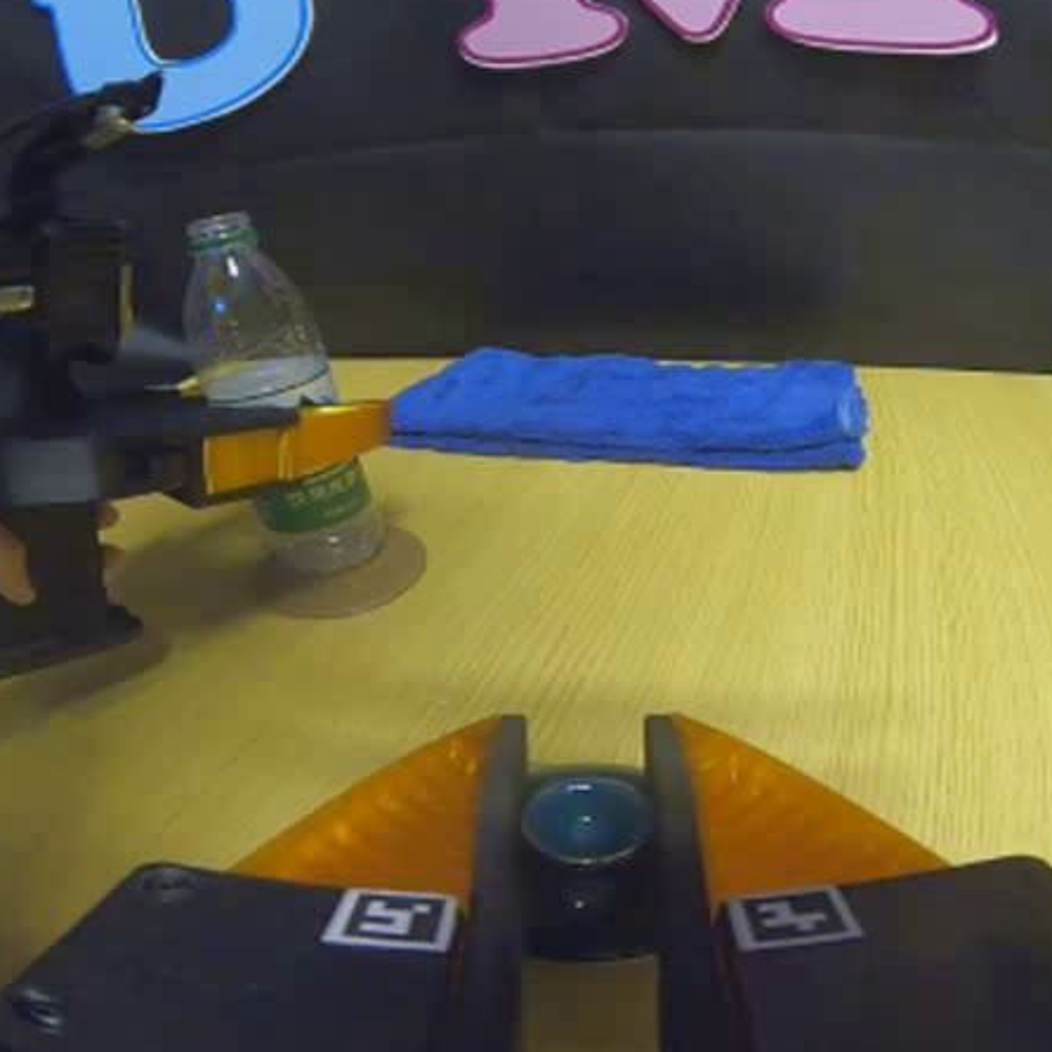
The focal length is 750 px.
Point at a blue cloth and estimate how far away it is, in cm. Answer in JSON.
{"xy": [510, 404], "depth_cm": 57.1}
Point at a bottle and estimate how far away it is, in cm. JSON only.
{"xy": [248, 321], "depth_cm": 31.1}
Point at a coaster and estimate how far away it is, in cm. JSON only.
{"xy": [310, 597], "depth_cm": 38.6}
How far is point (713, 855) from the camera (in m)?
0.088
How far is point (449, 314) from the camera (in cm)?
65.1
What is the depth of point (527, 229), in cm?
58.6
